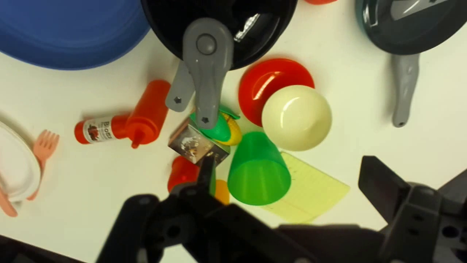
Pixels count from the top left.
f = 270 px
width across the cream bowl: 8.1cm
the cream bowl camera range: 33.5cm
